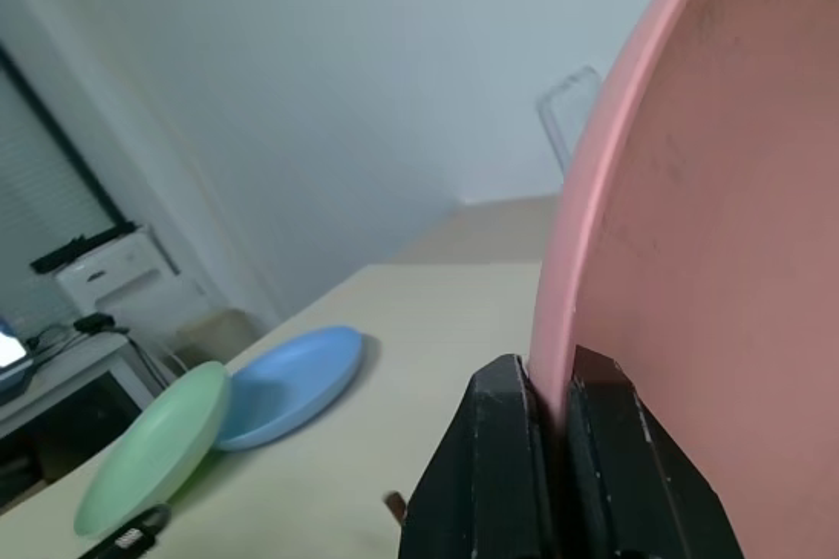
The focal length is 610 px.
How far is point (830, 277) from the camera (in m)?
0.152
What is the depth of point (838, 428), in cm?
16.5
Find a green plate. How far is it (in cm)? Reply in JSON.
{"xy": [161, 449], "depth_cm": 62.2}
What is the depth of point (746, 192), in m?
0.125
